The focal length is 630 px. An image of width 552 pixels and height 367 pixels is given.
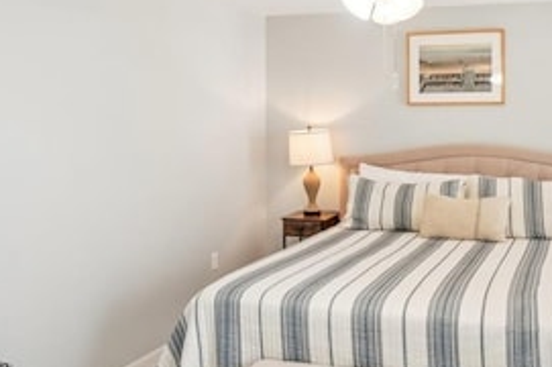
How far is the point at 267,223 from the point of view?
5398 millimetres

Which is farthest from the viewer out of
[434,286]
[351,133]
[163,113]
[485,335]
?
[351,133]

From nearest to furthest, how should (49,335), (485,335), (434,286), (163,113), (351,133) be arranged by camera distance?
(485,335)
(434,286)
(49,335)
(163,113)
(351,133)

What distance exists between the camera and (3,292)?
317 cm

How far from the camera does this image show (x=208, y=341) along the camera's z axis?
2870 millimetres

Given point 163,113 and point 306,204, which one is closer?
point 163,113

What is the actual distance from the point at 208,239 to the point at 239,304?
6.04 feet

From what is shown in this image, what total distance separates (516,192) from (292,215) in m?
1.90

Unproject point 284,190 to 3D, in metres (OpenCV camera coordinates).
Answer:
(0.09, 0.05, 5.31)

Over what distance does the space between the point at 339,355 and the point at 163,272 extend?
184 centimetres

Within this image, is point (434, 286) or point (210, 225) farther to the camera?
point (210, 225)

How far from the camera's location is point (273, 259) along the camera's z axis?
342 cm

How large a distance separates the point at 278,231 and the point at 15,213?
2514mm

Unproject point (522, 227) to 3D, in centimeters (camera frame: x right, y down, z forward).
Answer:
(158, 29, 384)

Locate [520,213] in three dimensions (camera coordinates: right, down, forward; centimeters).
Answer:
(158, 20, 387)

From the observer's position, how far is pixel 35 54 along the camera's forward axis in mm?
3242

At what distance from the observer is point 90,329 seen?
3.66 metres

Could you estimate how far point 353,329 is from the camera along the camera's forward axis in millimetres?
2588

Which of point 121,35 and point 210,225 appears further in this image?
point 210,225

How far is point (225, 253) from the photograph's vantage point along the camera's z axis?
4.83m

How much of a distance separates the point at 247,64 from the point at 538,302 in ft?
10.4

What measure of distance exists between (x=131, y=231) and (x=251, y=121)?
1583mm

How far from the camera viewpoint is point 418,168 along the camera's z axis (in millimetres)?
4689
